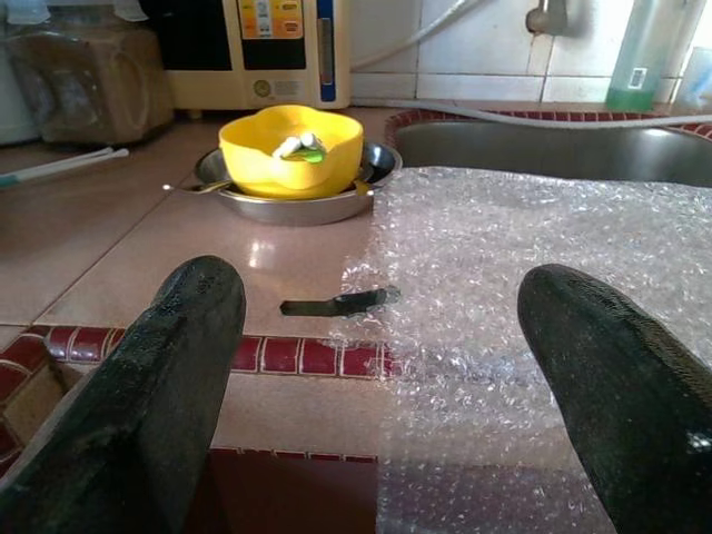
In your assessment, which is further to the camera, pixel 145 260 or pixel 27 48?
pixel 27 48

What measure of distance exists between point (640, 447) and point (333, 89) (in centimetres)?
52.9

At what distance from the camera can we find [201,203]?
1.185ft

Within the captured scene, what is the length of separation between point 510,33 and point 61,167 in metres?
0.593

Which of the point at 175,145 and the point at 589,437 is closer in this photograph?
the point at 589,437

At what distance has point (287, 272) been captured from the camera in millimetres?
280

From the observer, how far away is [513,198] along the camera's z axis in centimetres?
29.9

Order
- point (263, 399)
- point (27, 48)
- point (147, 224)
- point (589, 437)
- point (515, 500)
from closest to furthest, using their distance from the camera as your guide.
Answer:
1. point (589, 437)
2. point (263, 399)
3. point (515, 500)
4. point (147, 224)
5. point (27, 48)

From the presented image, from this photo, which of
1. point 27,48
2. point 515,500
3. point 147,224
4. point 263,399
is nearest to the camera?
point 263,399

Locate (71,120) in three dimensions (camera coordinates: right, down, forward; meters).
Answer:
(-0.287, -0.149, 0.447)

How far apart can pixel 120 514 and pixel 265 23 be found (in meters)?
0.534

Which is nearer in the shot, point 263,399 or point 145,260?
point 263,399

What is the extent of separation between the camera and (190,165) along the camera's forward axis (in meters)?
0.437

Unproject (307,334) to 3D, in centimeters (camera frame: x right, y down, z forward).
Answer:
(-2.6, 3.4, 23.5)

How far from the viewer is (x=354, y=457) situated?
0.838 ft

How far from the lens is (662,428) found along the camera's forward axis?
0.198ft

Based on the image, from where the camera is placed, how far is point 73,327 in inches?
9.47

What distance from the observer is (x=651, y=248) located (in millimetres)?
254

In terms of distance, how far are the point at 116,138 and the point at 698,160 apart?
27.14 inches

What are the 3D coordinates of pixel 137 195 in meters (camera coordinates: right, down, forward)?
(-0.189, -0.063, 0.383)

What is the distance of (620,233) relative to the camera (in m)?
0.267

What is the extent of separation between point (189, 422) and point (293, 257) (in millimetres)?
224

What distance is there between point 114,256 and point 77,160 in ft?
0.648
